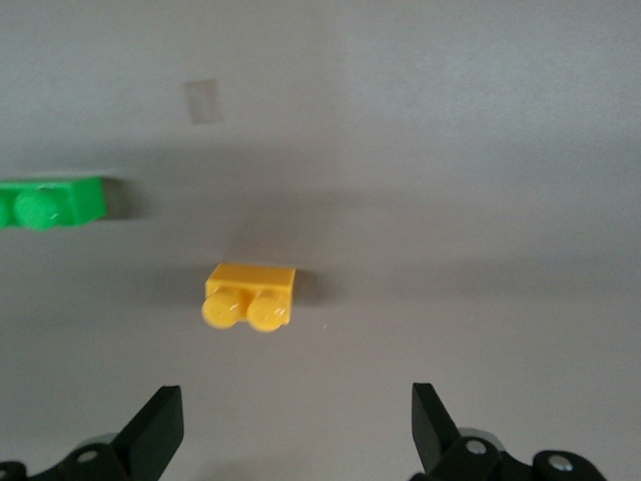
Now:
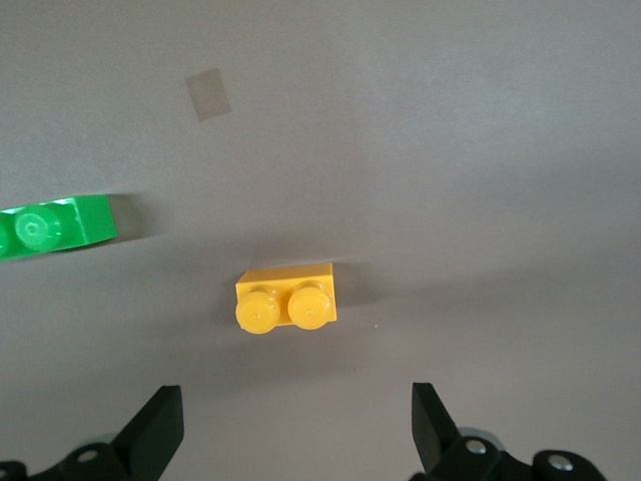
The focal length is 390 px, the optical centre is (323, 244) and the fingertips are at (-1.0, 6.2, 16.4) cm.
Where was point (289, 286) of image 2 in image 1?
[252, 289]
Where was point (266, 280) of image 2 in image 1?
[234, 280]
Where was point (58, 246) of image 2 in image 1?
[53, 226]
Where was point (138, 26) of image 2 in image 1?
[145, 26]
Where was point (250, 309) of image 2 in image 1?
[215, 308]
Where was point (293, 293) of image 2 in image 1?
[254, 298]
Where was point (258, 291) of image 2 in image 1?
[225, 291]
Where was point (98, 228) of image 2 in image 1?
[90, 210]
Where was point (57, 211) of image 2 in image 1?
[55, 196]
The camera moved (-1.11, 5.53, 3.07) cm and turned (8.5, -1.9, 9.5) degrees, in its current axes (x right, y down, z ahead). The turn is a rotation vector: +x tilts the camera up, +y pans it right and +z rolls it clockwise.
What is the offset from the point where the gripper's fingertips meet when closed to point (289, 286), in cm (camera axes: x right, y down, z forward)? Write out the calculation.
In image 1: (252, 289)
Lens distortion: small
Without the rotation = (252, 289) rotated by (-8.5, 1.9, -9.5) degrees = (277, 359)
Shift in y = 359 - 286 = 73 px
Pixels from centre = 359 - 244 = 115 px
Depth = (focal length * move down - pixels from centre * move ahead) / shift = (390 * 5.53 - 115 * 3.07) / 73 = (2156.7 - 353.05) / 73 = 1803.65 / 73 = 24.7 cm
Right of the camera = (x - centre x) * depth / focal length = (289 - 323) * 24.7 / 390 = -2.2 cm
Down from the camera = (y - centre y) * depth / focal length = (286 - 244) * 24.7 / 390 = 2.7 cm
Offset = (right, down, depth) - fingertips = (-2.2, 2.7, 24.7) - (-1.0, 6.2, 16.4) = (-1.2, -3.5, 8.3) cm
Would the fingertips close on that exact spot? no
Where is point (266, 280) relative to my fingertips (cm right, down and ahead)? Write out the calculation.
In image 1: (234, 280)
Lens distortion: small
Without the rotation = (234, 280) rotated by (-8.5, 1.9, -9.5) degrees = (257, 353)
Shift in y = 353 - 280 = 73 px
Pixels from centre = 353 - 244 = 109 px
Depth = (focal length * move down - pixels from centre * move ahead) / shift = (390 * 5.53 - 109 * 3.07) / 73 = (2156.7 - 334.63) / 73 = 1822.07 / 73 = 25.0 cm
Right of the camera = (x - centre x) * depth / focal length = (266 - 323) * 25.0 / 390 = -3.7 cm
Down from the camera = (y - centre y) * depth / focal length = (280 - 244) * 25.0 / 390 = 2.3 cm
Offset = (right, down, depth) - fingertips = (-3.7, 2.3, 25.0) - (-1.0, 6.2, 16.4) = (-2.7, -3.9, 8.6) cm
Would the fingertips close on that exact spot? no
